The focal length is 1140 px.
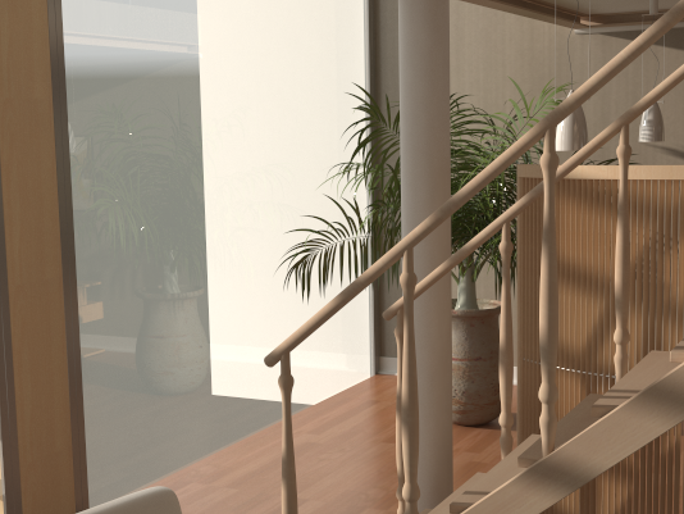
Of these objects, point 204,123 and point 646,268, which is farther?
point 204,123

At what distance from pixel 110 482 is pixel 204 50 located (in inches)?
93.1

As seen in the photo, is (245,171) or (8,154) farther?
(245,171)

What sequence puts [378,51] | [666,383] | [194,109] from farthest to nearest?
[378,51] > [194,109] > [666,383]

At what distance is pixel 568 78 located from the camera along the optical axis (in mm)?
7611

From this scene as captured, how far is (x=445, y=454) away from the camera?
468 cm

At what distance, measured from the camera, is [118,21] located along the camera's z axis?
18.1 ft

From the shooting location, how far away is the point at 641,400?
3055 mm

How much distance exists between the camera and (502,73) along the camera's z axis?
7.80 m

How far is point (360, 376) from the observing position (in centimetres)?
816

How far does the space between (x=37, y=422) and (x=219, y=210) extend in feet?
5.97

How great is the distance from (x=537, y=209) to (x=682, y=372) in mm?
1531

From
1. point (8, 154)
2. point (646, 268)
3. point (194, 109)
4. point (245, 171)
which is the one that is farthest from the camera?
point (245, 171)

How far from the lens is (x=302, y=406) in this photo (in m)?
7.37

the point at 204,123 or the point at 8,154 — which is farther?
the point at 204,123

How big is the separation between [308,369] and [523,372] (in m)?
2.98

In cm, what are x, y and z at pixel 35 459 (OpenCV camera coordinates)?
(-137, 91, 501)

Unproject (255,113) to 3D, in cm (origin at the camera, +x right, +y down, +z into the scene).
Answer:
(-51, -84, 671)

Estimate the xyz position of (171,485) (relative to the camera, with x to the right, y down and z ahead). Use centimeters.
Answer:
(-88, 118, 581)

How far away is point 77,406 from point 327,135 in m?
2.98

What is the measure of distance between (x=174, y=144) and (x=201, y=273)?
2.44 feet

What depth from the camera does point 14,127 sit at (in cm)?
484

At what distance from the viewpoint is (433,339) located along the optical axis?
4.61m
